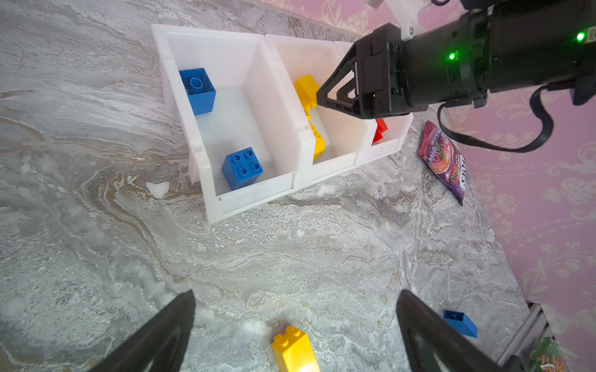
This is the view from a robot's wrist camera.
To place the blue lego at column 241, row 168 at the yellow lego at column 292, row 349, would a person move it down or up in the picture? Answer: down
Along the image's horizontal axis, which side of the blue lego at column 241, row 168 do the jaws fall on? Answer: right
